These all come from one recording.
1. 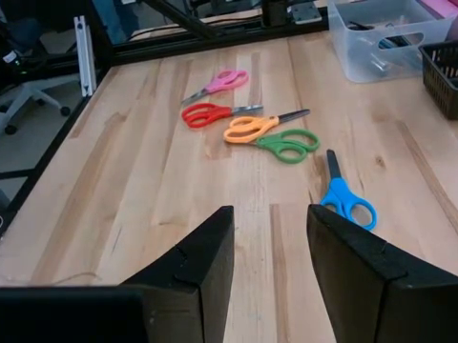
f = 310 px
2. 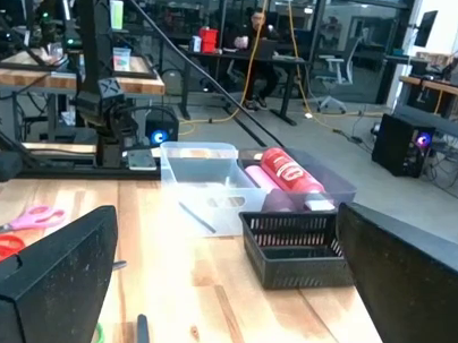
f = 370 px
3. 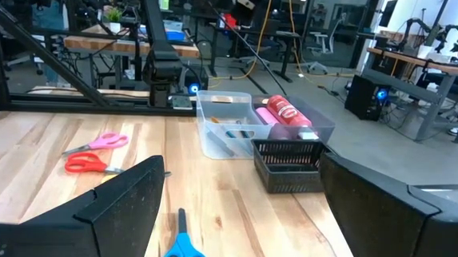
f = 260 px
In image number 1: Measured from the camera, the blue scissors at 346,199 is 30.8 centimetres away.
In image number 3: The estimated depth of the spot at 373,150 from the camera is 270.3 centimetres.
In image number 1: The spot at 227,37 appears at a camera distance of 62.2 centimetres.
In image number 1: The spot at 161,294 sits 4.3 centimetres from the camera.
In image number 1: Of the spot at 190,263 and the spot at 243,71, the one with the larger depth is the spot at 243,71.
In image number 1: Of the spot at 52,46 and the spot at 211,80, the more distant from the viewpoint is the spot at 52,46.
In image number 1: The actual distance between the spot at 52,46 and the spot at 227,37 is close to 317.6 centimetres.
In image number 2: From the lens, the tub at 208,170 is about 70.0 centimetres away.
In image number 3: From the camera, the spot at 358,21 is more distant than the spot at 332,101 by 77.2 centimetres.
